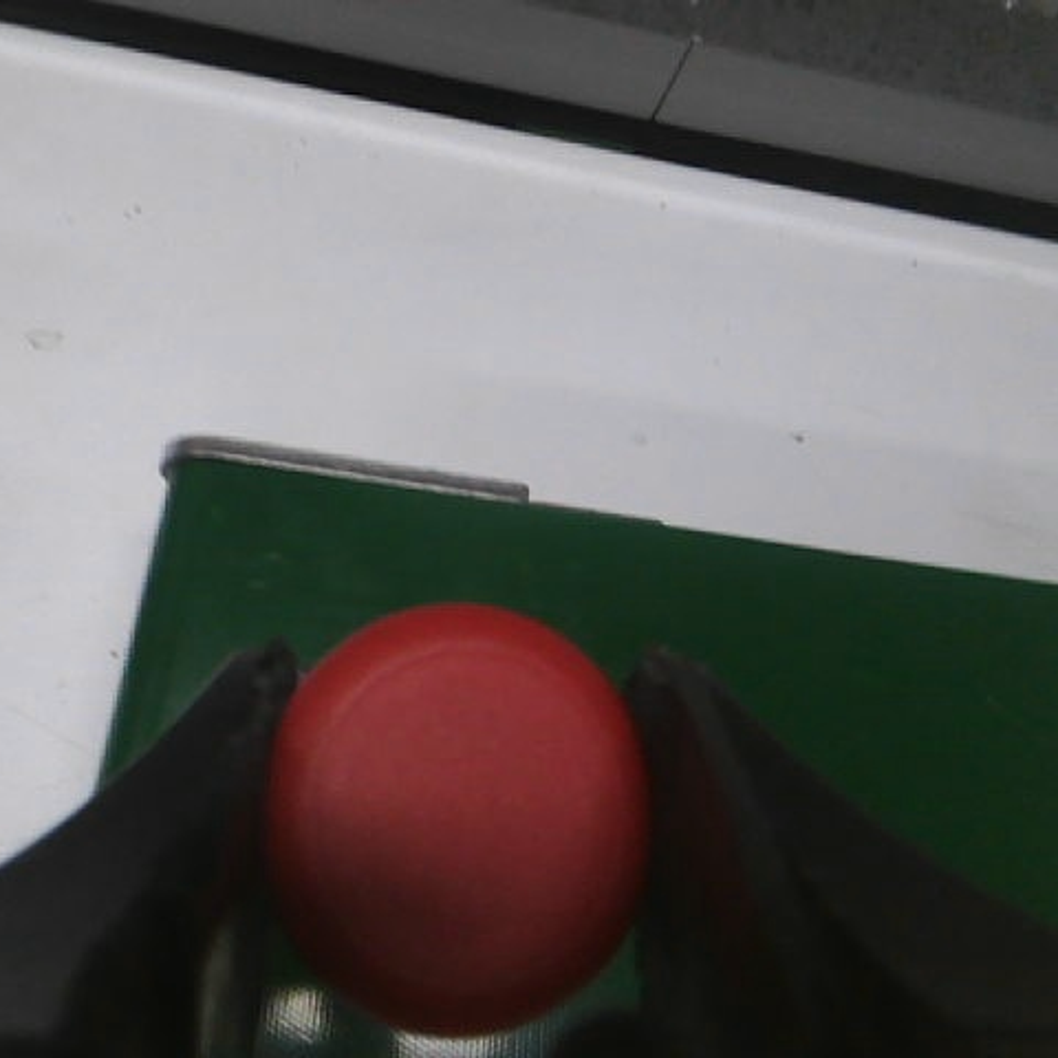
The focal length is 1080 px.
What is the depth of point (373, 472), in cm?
23.8
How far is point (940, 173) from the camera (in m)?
0.402
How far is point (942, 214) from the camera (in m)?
0.415
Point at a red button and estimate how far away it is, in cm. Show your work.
Pixel: (461, 799)
Edge pixels: (267, 818), (646, 818)
Span in the image = 646 - 267 = 379 px
Real span ≈ 3.7 cm
Distance from the camera = focal length × real span / span in the image = 1080 × 3.7 / 379 = 10.5 cm
